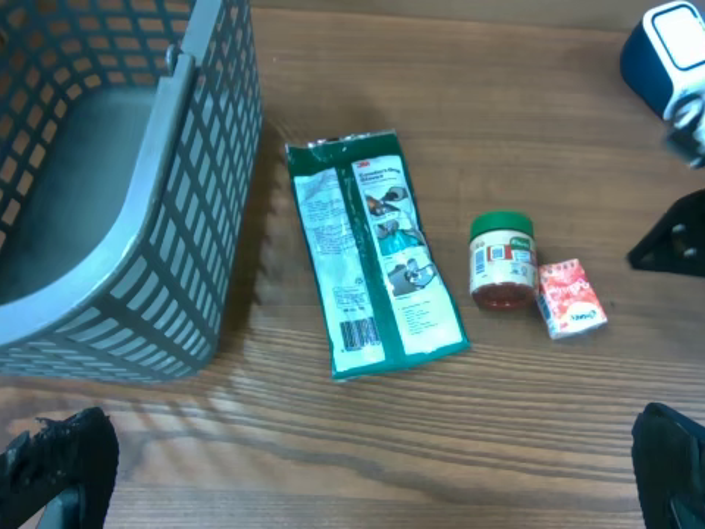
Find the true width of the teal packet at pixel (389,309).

It's about 4.8 in across.

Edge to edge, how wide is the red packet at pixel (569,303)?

Best guess: 2.3 in.

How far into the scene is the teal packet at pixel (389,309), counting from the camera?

The depth is 19.0 in.

